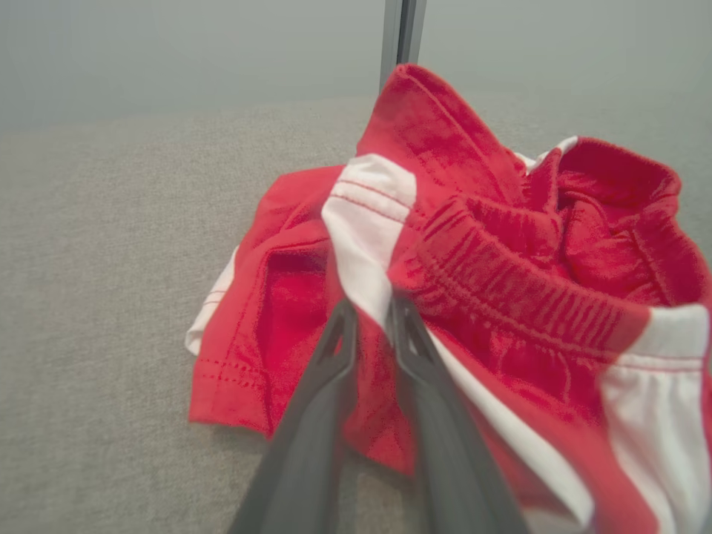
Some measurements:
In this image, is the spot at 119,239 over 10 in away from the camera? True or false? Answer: false
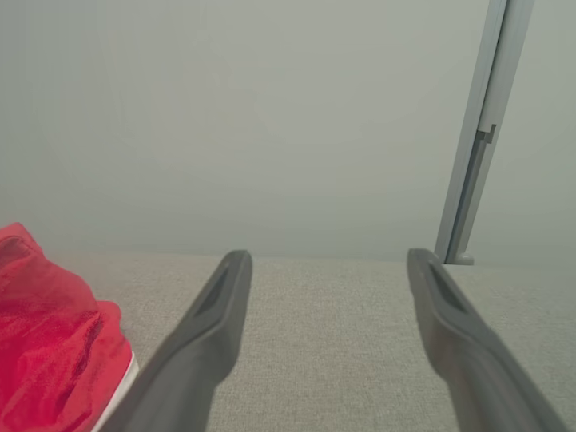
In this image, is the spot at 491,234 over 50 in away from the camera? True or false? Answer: false
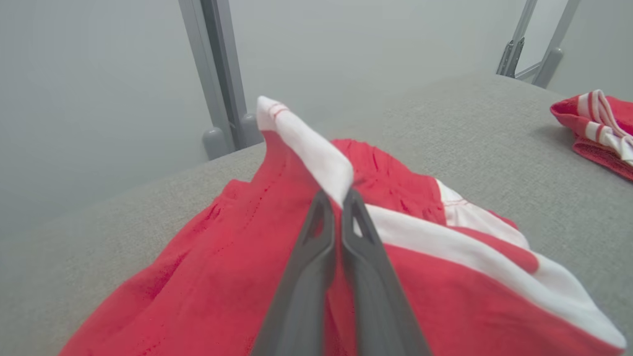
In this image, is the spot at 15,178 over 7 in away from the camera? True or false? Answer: true
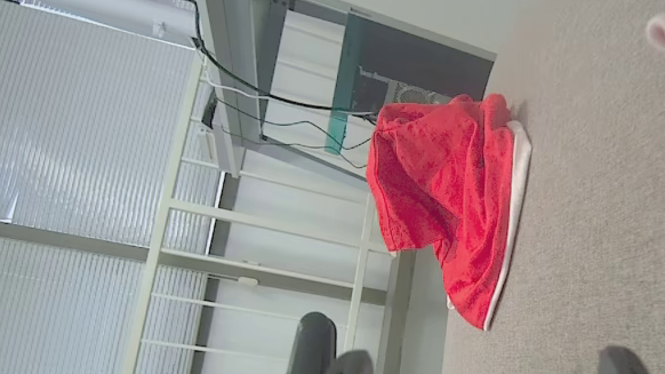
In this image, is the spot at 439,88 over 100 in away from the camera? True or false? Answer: false
